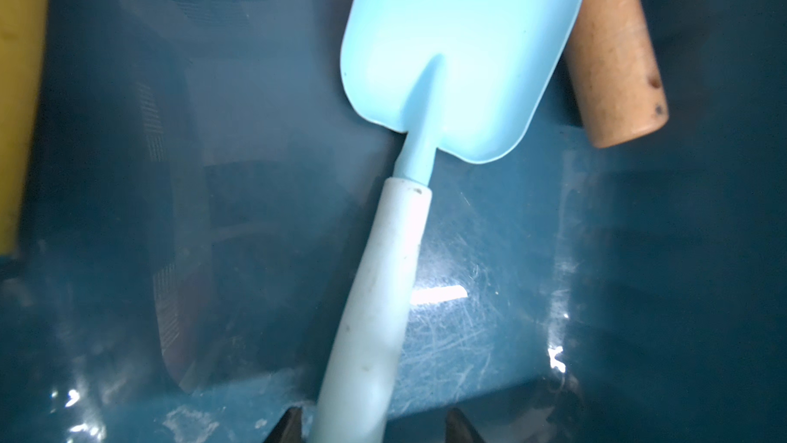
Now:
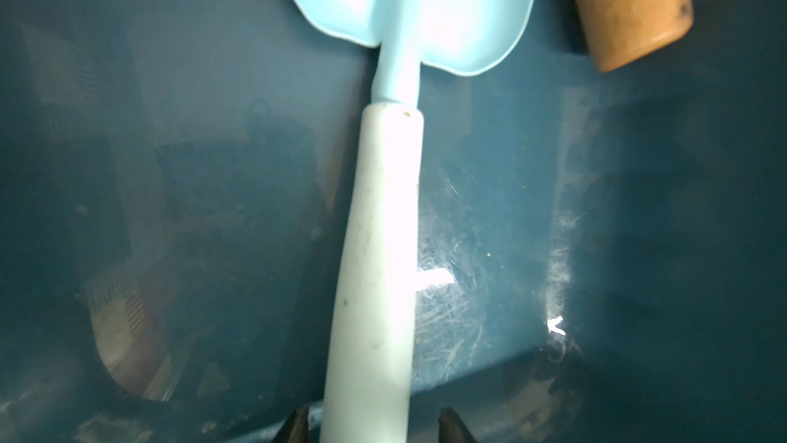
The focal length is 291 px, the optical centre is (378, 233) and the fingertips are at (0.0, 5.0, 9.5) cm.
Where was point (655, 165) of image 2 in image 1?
[643, 226]
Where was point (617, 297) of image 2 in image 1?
[613, 337]
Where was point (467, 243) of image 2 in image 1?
[478, 283]
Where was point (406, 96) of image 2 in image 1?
[421, 176]
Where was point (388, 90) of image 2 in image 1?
[407, 170]
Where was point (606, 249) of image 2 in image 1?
[603, 294]
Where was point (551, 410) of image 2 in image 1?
[549, 434]
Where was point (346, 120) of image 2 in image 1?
[375, 182]
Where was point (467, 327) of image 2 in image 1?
[477, 354]
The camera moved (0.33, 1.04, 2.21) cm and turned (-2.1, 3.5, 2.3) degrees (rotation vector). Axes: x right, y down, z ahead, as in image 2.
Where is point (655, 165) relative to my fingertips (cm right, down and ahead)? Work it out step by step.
Match in image 1: (643, 226)
Lens distortion: small
Corrected for the turn = (643, 226) rotated by (2.1, -3.5, -2.3) degrees = (612, 206)
Parallax in x = 612 - 655 = -43 px
Pixels from centre = 612 - 378 = 234 px
Depth = (focal length × move right - pixels from centre × move ahead) / parallax = (291 × 0.33 - 234 × 2.21) / (-43) = (96.03 - 517.14) / (-43) = -421.11 / (-43) = 9.8 cm
Right of the camera = (x - centre x) × depth / focal length = (655 - 378) × 9.8 / 291 = 9.3 cm
Down from the camera = (y - centre y) × depth / focal length = (165 - 233) × 9.8 / 291 = -2.3 cm
Offset = (right, down, depth) - fingertips = (9.3, -2.3, 9.8) - (0.0, 5.0, 9.5) = (9.3, -7.3, 0.3) cm
Between the fingers? no
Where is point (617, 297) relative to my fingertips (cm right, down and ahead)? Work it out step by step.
Match in image 1: (613, 337)
Lens distortion: small
Corrected for the turn = (613, 337) rotated by (2.1, -3.5, -2.3) degrees = (586, 312)
Parallax in x = 586 - 617 = -31 px
Pixels from centre = 586 - 378 = 208 px
Depth = (focal length × move right - pixels from centre × move ahead) / parallax = (291 × 0.33 - 208 × 2.21) / (-31) = (96.03 - 459.68) / (-31) = -363.65 / (-31) = 11.7 cm
Right of the camera ≈ 9.7 cm
Down from the camera ≈ 2.4 cm
Offset = (right, down, depth) - fingertips = (9.7, 2.4, 11.7) - (0.0, 5.0, 9.5) = (9.7, -2.6, 2.2) cm
Between the fingers? no
